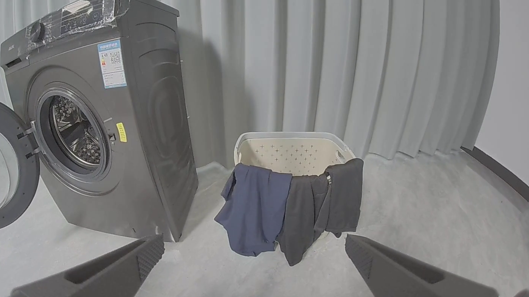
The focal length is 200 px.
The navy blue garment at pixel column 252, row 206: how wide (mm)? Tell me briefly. Best guess: 187 mm.
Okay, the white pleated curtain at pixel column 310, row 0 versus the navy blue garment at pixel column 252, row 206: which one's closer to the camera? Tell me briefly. That would be the navy blue garment.
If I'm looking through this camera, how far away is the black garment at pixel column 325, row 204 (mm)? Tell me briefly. 545 mm, roughly.
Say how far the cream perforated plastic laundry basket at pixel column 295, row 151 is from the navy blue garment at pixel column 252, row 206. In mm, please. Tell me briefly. Around 327 mm.
